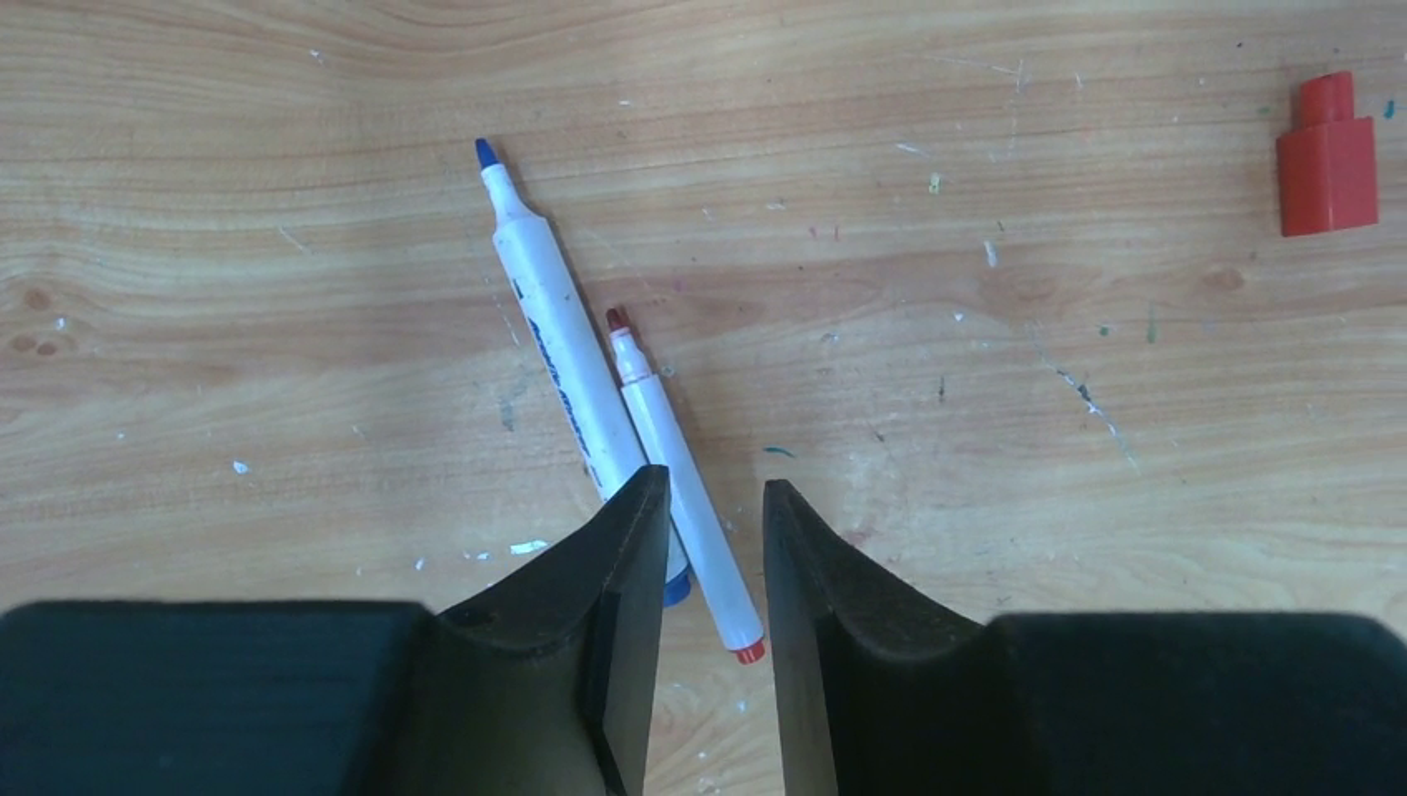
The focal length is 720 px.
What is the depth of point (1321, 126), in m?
0.154
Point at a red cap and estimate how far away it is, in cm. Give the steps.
Location: (1326, 161)
Edges: (1320, 78), (1331, 229)
Apparent size = √((1331 - 1320)² + (229 - 78)²) = 151 px
True size ≈ 3.3 cm
Depth = focal length · true size / apparent size = 720 · 3.3 / 151 = 15.7 cm
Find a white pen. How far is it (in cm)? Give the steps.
Location: (647, 402)
Edges: (608, 312), (753, 661)
Apparent size = √((753 - 608)² + (661 - 312)²) = 378 px
True size ≈ 8.7 cm
Depth = focal length · true size / apparent size = 720 · 8.7 / 378 = 16.6 cm
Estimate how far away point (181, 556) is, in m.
0.170
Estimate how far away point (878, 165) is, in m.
0.163
